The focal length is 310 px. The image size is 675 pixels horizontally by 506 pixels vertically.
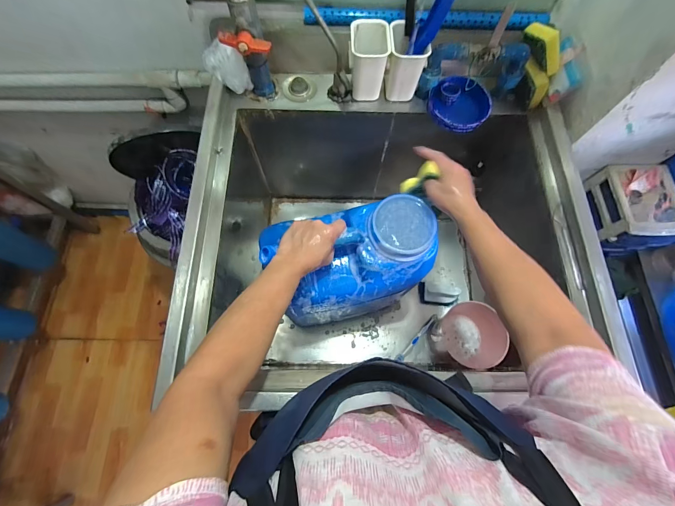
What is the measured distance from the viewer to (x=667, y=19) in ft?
1.47

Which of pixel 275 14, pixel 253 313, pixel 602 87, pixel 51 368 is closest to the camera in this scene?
pixel 253 313

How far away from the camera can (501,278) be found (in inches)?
15.33

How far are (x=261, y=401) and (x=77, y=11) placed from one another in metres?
0.88

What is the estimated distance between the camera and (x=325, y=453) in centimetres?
23.0

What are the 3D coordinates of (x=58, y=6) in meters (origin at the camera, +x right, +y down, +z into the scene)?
(-0.593, -0.524, 0.659)

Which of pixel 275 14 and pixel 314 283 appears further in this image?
pixel 275 14

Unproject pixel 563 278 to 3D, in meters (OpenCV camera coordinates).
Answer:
(0.401, 0.045, 0.549)

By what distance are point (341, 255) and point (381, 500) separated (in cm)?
40.4

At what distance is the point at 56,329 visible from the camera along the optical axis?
1323mm

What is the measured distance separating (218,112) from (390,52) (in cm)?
35.1

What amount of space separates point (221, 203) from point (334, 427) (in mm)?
454

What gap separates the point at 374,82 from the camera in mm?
612

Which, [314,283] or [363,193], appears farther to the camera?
[363,193]

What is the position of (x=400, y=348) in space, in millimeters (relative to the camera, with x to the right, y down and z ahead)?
(177, 267, 865)

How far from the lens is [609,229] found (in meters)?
0.69

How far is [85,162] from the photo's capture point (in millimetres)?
1266

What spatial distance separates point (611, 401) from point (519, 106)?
603mm

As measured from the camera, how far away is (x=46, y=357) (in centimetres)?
127.8

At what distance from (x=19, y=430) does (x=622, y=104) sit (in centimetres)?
205.2

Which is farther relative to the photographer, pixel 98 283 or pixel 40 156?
pixel 98 283

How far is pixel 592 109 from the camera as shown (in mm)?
574

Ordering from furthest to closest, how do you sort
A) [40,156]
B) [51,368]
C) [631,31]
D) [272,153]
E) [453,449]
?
[51,368] → [40,156] → [272,153] → [631,31] → [453,449]
